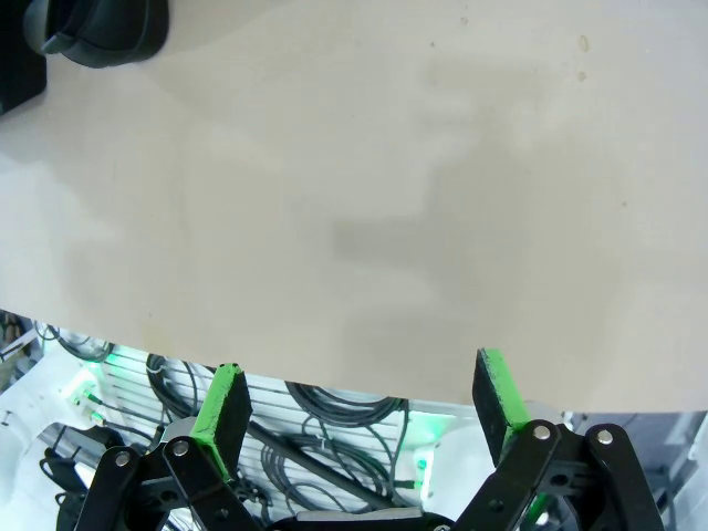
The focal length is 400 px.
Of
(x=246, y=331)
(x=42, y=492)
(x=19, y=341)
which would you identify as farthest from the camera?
(x=42, y=492)

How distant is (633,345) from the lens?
0.261 m

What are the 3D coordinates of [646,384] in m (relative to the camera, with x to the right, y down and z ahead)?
(0.249, 0.092, 0.270)

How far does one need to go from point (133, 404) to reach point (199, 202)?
60.7 cm

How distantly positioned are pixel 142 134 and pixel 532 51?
30.7 cm

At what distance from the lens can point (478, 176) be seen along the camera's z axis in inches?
9.72

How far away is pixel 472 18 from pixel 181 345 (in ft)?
1.256

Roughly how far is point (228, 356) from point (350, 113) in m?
0.249

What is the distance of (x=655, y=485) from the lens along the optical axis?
4.287 ft

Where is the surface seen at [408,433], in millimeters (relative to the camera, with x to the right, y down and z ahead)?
(76, 222, 538)

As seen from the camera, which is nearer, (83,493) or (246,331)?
(246,331)

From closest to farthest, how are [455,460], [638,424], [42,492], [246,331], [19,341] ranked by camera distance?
[246,331] < [455,460] < [638,424] < [19,341] < [42,492]

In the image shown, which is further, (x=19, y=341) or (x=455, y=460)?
(x=19, y=341)

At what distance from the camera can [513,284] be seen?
0.885 ft

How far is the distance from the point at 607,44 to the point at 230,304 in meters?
0.354

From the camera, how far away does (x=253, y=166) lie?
0.283 meters

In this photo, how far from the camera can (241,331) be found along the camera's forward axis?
0.350 meters

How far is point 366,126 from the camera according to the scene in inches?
9.91

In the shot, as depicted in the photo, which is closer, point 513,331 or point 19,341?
point 513,331

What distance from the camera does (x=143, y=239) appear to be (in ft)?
1.111

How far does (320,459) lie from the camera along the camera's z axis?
0.598 metres

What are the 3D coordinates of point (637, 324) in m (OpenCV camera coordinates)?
(0.218, 0.037, 0.254)

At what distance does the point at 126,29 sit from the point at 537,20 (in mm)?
275
